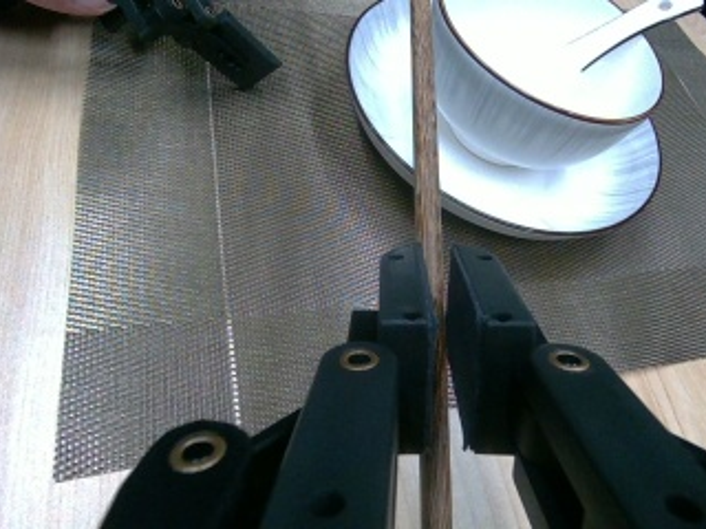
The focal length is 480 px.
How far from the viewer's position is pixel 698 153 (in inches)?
12.47

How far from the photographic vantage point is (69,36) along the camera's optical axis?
25.1 cm

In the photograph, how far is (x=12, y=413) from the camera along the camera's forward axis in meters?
0.164

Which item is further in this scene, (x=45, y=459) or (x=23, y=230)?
(x=23, y=230)

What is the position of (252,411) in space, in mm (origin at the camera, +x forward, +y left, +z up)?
(178, 36, -54)

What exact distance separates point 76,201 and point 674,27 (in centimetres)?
48.5

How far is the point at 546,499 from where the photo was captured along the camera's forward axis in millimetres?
66

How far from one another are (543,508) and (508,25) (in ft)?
0.788

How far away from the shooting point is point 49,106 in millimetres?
227

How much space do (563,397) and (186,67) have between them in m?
0.256

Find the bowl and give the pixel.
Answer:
(537, 89)

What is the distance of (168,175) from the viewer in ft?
0.726

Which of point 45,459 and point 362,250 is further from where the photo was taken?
point 362,250

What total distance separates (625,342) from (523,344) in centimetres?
18.5

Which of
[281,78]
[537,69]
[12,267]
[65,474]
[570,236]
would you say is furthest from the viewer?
[281,78]

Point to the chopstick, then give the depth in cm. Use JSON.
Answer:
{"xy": [426, 166], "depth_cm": 12.3}

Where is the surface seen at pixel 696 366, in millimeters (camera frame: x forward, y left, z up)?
(227, -172, -52)

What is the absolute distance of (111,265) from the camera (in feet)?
0.640

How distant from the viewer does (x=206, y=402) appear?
0.176 m
